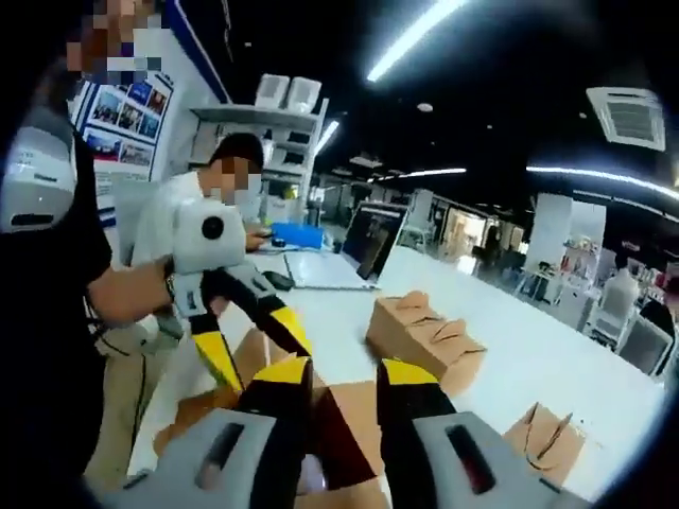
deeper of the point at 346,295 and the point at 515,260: point at 515,260
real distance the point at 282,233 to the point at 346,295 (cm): 58.7
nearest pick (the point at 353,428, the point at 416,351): point at 353,428
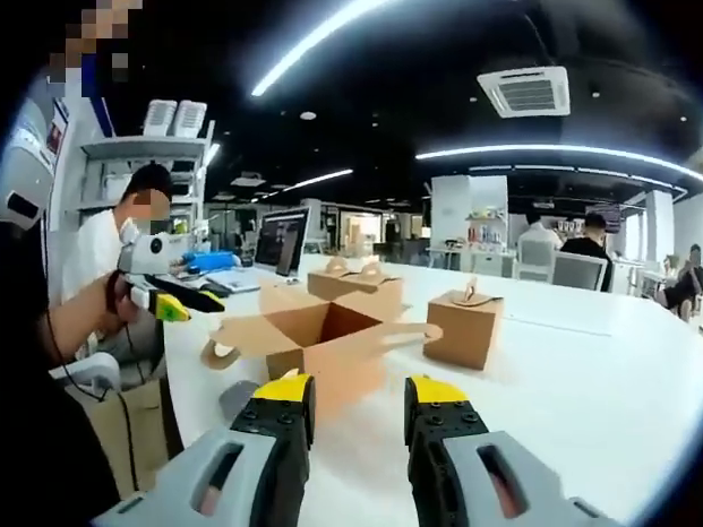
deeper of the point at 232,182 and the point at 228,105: point at 232,182
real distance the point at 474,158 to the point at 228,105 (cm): 436.3
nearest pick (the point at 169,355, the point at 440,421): point at 440,421
